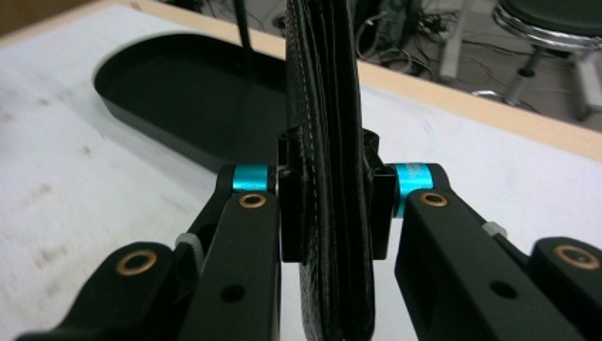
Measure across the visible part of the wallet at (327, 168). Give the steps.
Physical size ≈ 1.7 cm
Edges: (302, 171), (365, 166)
Apparent size = sqrt((365 - 302)^2 + (171 - 166)^2) = 63 px
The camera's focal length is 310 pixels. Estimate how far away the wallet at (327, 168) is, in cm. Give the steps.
Depth = focal length * physical size / apparent size = 310 * 1.7 / 63 = 8.4 cm
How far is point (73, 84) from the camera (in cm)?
39.0
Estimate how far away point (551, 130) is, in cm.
31.3
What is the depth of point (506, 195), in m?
0.260
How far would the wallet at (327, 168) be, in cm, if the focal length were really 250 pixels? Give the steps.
Depth = focal length * physical size / apparent size = 250 * 1.7 / 63 = 6.7 cm
